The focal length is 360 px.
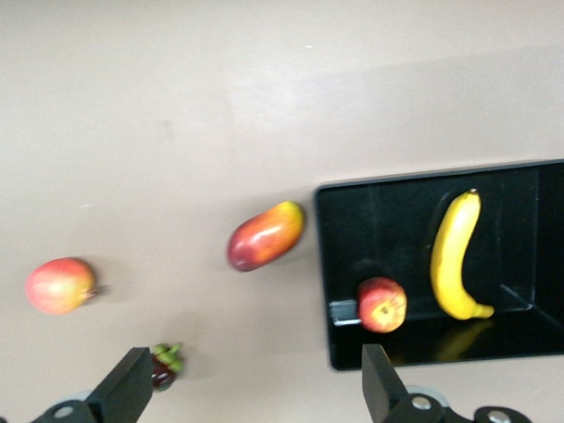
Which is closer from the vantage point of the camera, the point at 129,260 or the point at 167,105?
the point at 167,105

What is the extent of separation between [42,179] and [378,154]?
0.483 meters

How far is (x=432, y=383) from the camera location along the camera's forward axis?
1.842ft

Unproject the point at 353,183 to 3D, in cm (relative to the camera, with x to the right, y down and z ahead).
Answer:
(9.0, -3.5, 45.6)

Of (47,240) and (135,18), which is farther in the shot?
(47,240)

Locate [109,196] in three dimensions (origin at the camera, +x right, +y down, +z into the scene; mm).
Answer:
(-250, -21, 520)

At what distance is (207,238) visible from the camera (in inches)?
20.67

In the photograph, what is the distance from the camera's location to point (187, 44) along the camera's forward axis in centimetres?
47.4

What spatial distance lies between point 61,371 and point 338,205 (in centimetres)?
53.1

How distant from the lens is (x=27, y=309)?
0.566 metres

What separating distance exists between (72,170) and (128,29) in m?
0.211

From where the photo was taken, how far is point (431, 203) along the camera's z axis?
0.501 metres

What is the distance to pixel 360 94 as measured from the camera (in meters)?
0.476

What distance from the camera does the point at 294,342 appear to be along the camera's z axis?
55.4 centimetres

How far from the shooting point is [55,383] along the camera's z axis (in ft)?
1.944

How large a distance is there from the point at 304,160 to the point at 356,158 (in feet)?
0.233

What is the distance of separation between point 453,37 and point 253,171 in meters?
0.310

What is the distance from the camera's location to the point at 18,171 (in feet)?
1.705

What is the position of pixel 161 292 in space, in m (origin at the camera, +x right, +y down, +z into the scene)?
(-0.185, 0.125, 0.547)

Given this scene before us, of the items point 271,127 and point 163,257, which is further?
point 163,257

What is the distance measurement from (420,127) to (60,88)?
494 millimetres
